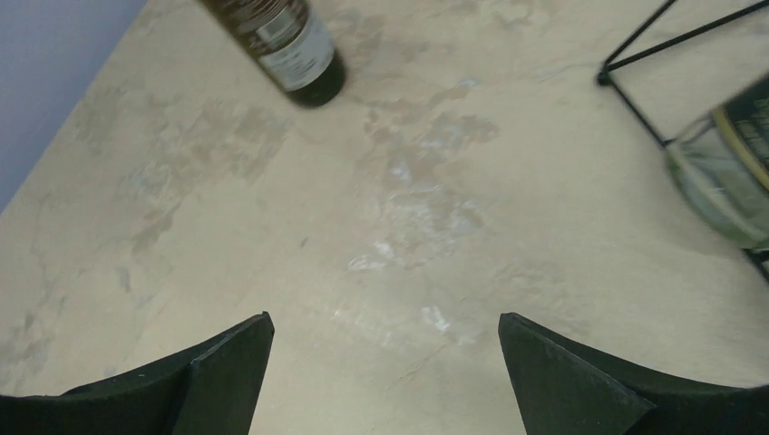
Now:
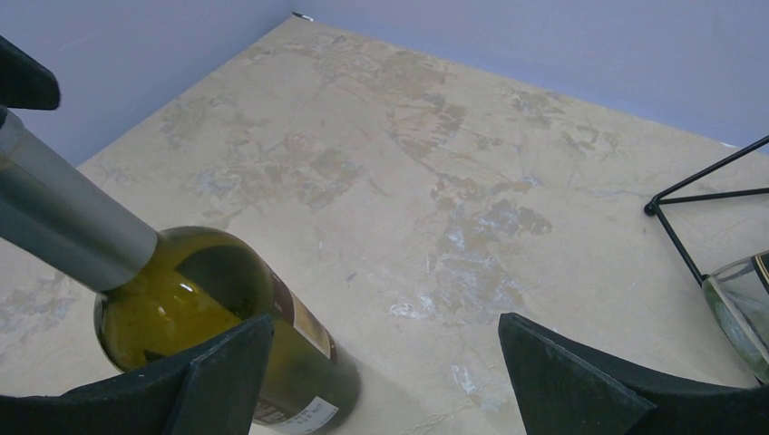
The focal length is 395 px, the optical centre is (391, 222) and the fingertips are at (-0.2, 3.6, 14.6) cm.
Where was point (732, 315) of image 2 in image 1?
[694, 183]
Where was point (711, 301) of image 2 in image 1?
[672, 169]
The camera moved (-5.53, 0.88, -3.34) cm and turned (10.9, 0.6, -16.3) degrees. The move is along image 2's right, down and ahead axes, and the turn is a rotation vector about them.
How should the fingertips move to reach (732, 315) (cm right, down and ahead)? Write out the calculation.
Match in image 1: (694, 183)
Lens distortion: small
Corrected for the turn = (694, 183) rotated by (-10.9, -0.6, 16.3) degrees = (682, 345)
Disparity in x = 682 - 732 = -50 px
Pixels from centre = 682 - 391 = 291 px
Depth = (focal length · move right - pixels from centre · move ahead) / disparity = (395 · (-5.53) - 291 · (-3.34)) / (-50) = (-2184.35 - (-971.94)) / (-50) = -1212.41 / (-50) = 24.2 cm
Right of the camera ≈ 21.2 cm
Down from the camera ≈ 5.8 cm
Offset = (right, down, depth) - fingertips = (21.2, 5.8, 24.2) - (-0.2, 3.6, 14.6) = (21.4, 2.2, 9.6) cm
Between the fingers? no
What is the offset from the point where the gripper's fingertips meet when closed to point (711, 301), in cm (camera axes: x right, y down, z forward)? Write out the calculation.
Match in image 1: (672, 169)
Lens distortion: small
Corrected for the turn = (672, 169) rotated by (-10.9, -0.6, 16.3) degrees = (662, 324)
Disparity in x = 662 - 711 = -49 px
Pixels from centre = 662 - 391 = 271 px
Depth = (focal length · move right - pixels from centre · move ahead) / disparity = (395 · (-5.53) - 271 · (-3.34)) / (-49) = (-2184.35 - (-905.14)) / (-49) = -1279.21 / (-49) = 26.1 cm
Right of the camera ≈ 21.5 cm
Down from the camera ≈ 5.3 cm
Offset = (right, down, depth) - fingertips = (21.5, 5.3, 26.1) - (-0.2, 3.6, 14.6) = (21.7, 1.7, 11.5) cm
Between the fingers? no
